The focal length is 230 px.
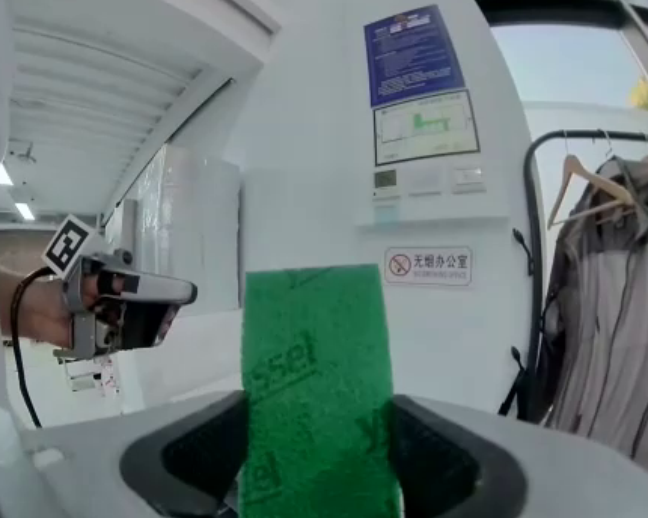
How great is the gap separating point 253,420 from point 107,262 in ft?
0.78

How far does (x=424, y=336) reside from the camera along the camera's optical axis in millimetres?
607

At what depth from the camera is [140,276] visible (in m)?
0.19

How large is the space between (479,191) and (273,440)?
0.66 m

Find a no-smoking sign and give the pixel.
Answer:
(425,265)

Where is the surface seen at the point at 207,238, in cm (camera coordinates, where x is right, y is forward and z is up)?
(-49.7, 90.7, 9.2)

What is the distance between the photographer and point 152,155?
2.05 m

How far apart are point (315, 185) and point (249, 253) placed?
447 millimetres

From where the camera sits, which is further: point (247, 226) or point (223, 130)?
point (223, 130)

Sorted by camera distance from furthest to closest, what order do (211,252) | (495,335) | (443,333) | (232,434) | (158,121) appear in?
1. (158,121)
2. (211,252)
3. (443,333)
4. (495,335)
5. (232,434)

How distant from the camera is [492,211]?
1.631 ft

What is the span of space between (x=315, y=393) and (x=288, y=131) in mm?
1083

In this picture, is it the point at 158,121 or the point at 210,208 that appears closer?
the point at 210,208

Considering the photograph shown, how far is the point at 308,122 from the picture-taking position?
89.6 centimetres

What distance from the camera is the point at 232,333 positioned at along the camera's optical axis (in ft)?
2.87

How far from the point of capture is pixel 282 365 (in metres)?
0.09

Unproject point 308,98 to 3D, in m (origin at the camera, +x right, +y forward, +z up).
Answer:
(-0.067, 0.903, 0.713)

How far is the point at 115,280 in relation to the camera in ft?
0.60
